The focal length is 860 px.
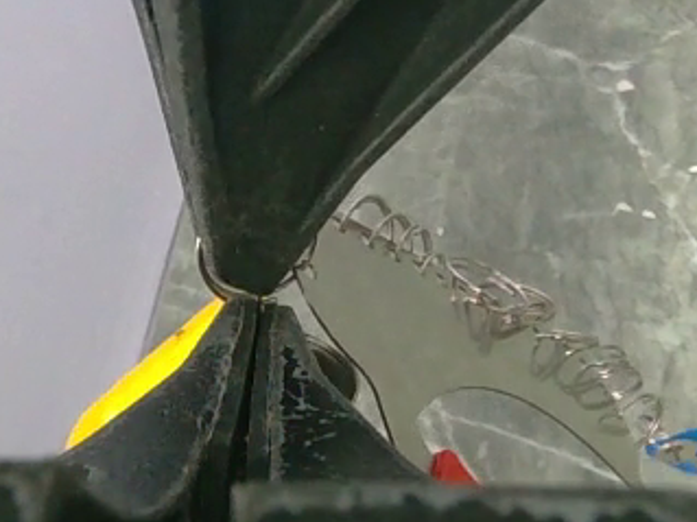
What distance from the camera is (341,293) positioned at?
16.8 cm

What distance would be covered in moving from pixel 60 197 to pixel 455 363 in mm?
542

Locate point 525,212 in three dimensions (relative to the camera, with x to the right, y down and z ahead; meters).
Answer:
(0.099, -0.027, 0.487)

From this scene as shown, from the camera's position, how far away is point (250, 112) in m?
0.124

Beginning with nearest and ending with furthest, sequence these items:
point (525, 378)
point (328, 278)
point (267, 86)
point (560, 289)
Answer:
1. point (267, 86)
2. point (328, 278)
3. point (525, 378)
4. point (560, 289)

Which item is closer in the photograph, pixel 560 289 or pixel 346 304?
pixel 346 304

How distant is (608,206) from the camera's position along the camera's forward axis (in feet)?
1.486

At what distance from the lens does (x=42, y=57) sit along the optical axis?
66.2 cm

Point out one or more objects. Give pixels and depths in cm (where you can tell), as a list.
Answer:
- blue-headed key (693, 451): 36.7 cm
- beaded keyring chain (521, 328)

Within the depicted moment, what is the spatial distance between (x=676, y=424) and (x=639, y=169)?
0.449 feet

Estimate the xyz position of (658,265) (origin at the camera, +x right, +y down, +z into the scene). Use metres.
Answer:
(0.149, 0.002, 0.419)

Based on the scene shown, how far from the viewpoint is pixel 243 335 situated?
0.124m

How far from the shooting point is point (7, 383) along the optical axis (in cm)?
61.3

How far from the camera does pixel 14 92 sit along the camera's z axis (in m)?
0.640

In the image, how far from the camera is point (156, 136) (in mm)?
744

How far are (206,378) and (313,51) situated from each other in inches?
1.95

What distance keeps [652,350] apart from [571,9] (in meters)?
0.235

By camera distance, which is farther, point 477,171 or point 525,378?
point 477,171
